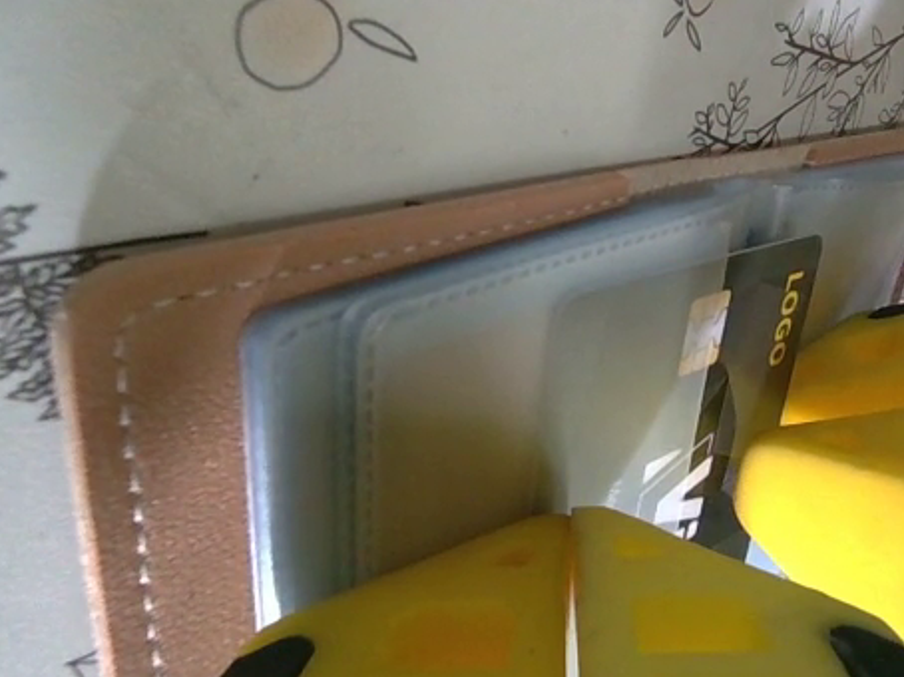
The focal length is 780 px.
Quick check: is the black credit card at 765,353 to the right of the end effector? Return a boolean. true
In which direction, left or right, would the salmon-tan card holder at 172,423 need to slide to be horizontally centred in this wrist-camera image? right
Moving the gripper 0.05 m ahead, are its fingertips left short of the black credit card at 765,353? Return a boolean. false
The black credit card at 765,353 is the goal; which way does the salmon-tan card holder at 172,423 move relative to the camera: farther or closer? farther
